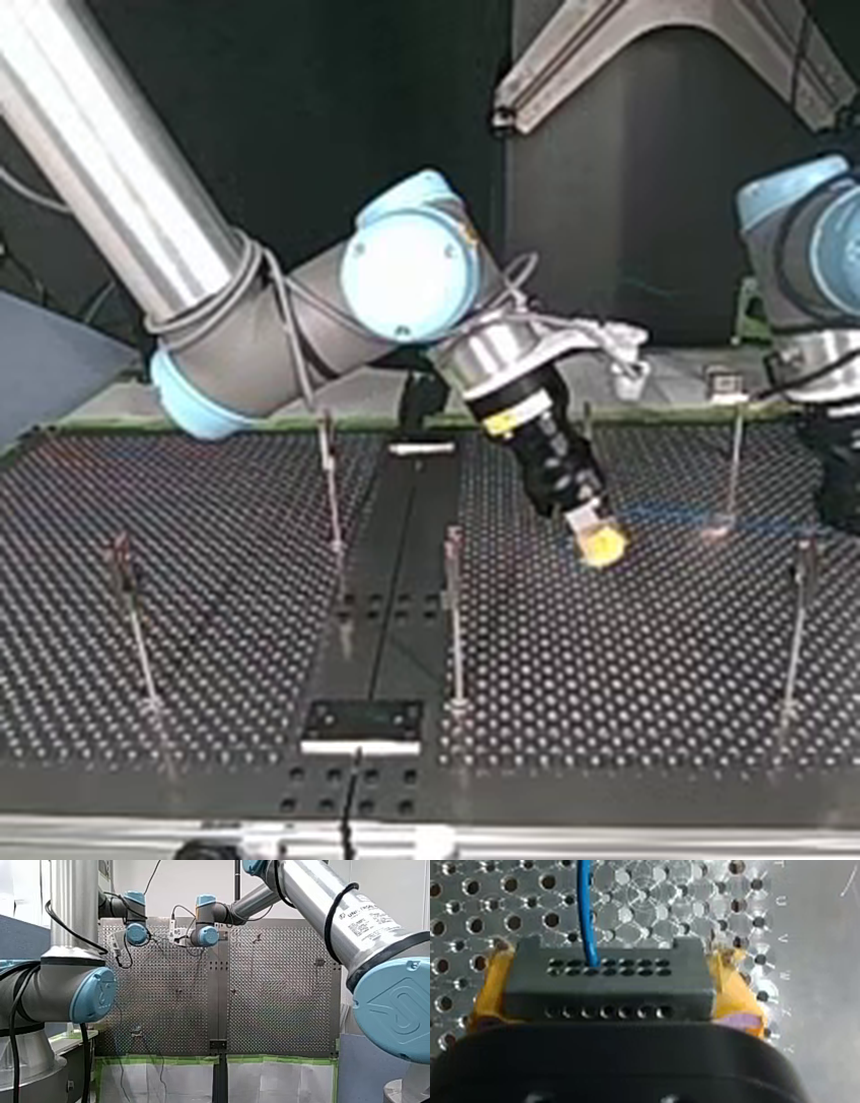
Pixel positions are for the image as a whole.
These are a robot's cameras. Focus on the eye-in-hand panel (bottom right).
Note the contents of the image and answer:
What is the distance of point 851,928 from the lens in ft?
1.006

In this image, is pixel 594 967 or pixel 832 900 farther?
pixel 832 900

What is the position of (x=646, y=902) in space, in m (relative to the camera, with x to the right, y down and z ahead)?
(0.001, -0.042, 0.290)

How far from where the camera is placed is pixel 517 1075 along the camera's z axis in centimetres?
7.6

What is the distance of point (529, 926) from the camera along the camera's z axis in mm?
282

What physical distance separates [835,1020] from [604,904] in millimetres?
140

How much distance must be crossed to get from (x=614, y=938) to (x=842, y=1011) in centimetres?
13.1

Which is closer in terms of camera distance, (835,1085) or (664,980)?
(664,980)

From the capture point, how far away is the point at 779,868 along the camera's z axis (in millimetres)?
300

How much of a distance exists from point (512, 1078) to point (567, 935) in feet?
0.706

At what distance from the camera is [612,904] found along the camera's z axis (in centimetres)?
28.8

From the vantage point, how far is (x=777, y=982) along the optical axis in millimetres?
302

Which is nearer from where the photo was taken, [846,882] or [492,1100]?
[492,1100]

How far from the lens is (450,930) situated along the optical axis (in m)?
0.277

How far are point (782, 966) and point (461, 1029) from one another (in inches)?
6.91

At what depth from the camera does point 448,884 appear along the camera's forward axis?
276 millimetres

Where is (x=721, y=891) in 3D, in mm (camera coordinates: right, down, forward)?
(40, -48, 298)
